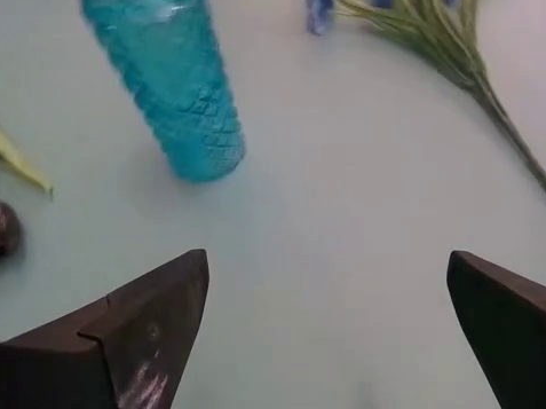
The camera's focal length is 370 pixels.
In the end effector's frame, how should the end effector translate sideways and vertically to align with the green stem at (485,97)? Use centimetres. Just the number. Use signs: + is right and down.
[+12.7, -3.4]
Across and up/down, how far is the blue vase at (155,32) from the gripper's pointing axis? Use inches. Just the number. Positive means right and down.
[-2.8, -2.7]
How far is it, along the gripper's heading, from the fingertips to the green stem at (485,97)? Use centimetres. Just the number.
18.2
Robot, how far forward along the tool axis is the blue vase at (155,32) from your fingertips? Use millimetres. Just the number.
78
